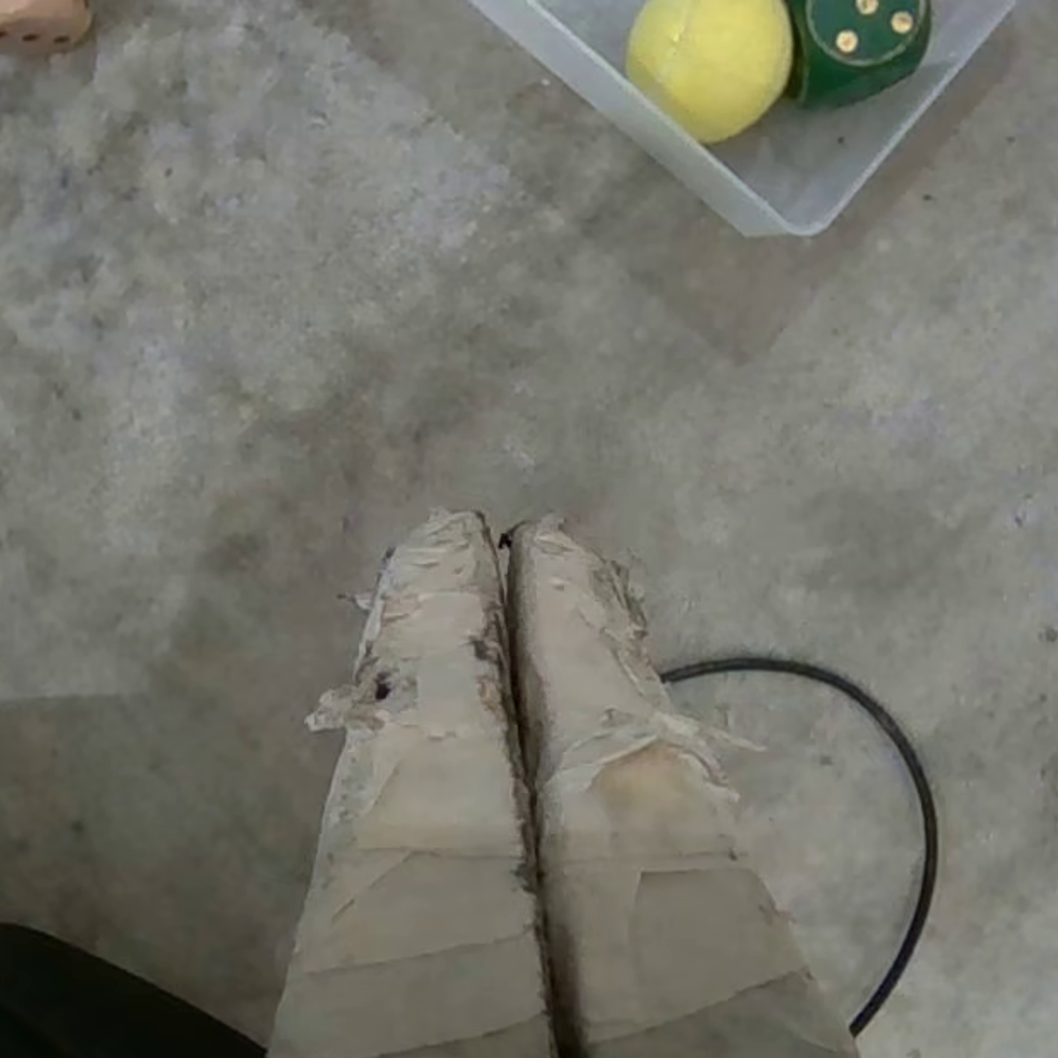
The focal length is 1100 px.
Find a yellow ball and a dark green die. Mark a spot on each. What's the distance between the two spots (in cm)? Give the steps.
Yellow ball: pixel (693, 79), depth ≈ 42.7 cm
Dark green die: pixel (874, 53), depth ≈ 42.3 cm
Difference in the image plane ≈ 7.0 cm
Depth difference = 42.7 - 42.3 = 0.4 cm
Straight-line distance = √(difference in the image plane² + depth difference²) = √(7.0² + 0.4²) = 7.0 cm
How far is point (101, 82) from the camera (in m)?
0.496
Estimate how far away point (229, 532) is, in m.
0.524
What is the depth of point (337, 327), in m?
0.506
